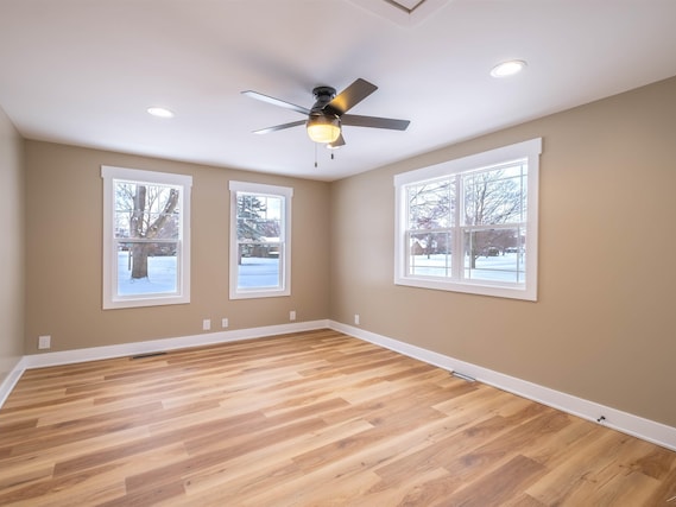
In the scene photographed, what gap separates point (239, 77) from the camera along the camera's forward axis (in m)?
2.37

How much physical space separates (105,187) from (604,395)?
5412mm

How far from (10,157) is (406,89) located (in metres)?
3.61

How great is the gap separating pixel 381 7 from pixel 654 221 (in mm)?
2374

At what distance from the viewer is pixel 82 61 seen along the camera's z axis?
2.17 metres

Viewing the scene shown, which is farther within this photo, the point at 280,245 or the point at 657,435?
the point at 280,245

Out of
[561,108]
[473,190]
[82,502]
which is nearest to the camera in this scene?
[82,502]

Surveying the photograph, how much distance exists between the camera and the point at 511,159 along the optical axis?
3.30 meters

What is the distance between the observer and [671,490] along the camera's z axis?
1932mm

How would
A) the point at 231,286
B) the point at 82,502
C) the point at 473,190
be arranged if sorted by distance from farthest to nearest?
the point at 231,286, the point at 473,190, the point at 82,502

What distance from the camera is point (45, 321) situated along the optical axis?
377 cm

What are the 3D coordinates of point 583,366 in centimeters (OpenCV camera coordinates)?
(199, 91, 279)

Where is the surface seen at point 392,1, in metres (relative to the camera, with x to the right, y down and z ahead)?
(0.27, -1.23, 1.67)

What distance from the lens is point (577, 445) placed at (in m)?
2.38

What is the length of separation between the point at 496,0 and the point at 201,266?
4.27 m

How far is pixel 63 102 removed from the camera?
276 cm

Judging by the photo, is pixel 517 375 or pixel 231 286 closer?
pixel 517 375

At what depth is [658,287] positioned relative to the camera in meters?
2.43

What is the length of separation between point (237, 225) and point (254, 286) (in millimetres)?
980

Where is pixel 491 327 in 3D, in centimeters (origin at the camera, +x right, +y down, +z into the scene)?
(154, 74, 346)

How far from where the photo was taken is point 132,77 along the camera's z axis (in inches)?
93.4

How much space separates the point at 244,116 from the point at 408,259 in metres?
2.62

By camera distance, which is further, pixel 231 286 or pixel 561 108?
pixel 231 286
